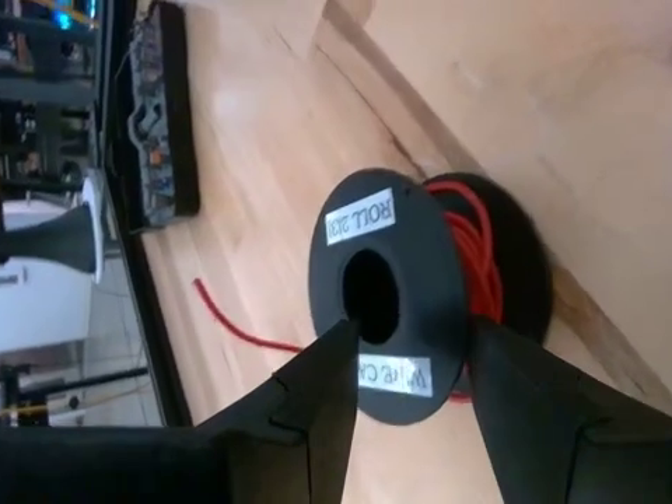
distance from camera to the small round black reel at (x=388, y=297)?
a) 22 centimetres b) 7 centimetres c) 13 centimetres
c)

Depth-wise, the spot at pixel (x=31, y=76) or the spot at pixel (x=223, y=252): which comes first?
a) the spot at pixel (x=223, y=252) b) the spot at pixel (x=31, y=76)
a)

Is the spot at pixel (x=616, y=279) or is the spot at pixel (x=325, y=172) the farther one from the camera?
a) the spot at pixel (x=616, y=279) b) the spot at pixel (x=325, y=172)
b)

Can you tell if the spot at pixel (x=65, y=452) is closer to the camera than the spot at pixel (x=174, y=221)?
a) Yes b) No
a)

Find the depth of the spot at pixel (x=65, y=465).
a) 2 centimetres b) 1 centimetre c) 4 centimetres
c)

